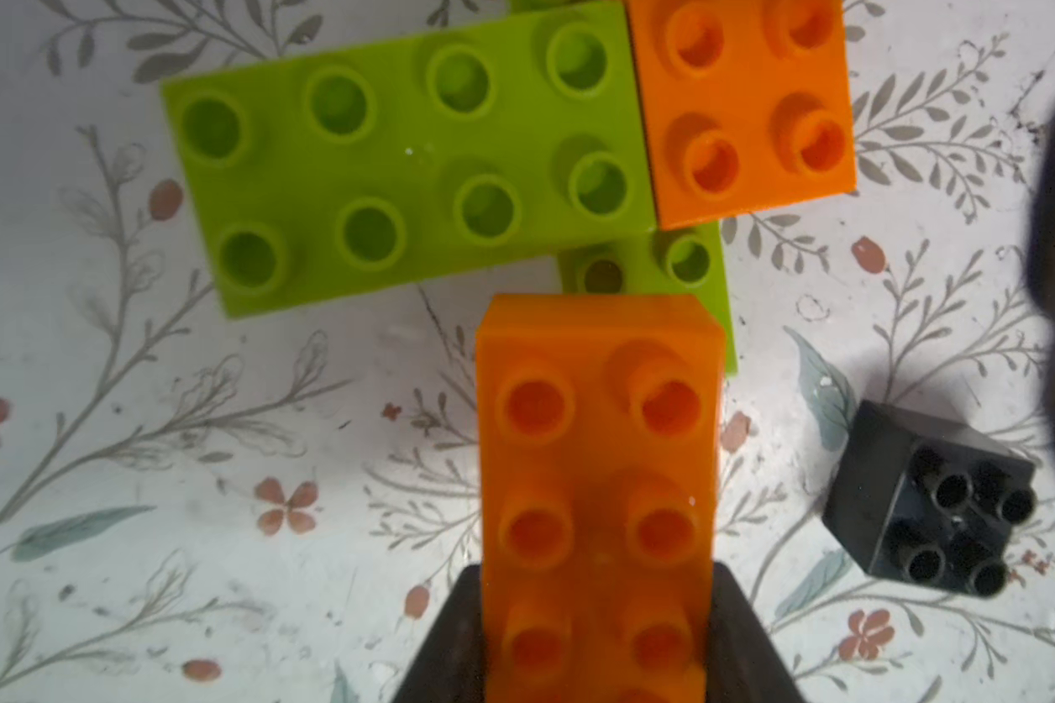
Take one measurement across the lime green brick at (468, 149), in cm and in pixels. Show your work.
Physical span ~ 5.7 cm
Edges: (193, 201), (640, 117)
Span in the image = sqrt((640 - 193)**2 + (201 - 117)**2) = 455 px
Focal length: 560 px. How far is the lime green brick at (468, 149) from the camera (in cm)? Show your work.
Distance = focal length * physical span / span in the image = 560 * 5.7 / 455 = 7.0 cm
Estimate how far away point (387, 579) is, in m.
0.126
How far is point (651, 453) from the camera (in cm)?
7.2
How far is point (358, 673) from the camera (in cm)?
12.8
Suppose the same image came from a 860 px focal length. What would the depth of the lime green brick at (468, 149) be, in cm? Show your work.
Distance = focal length * physical span / span in the image = 860 * 5.7 / 455 = 10.8 cm
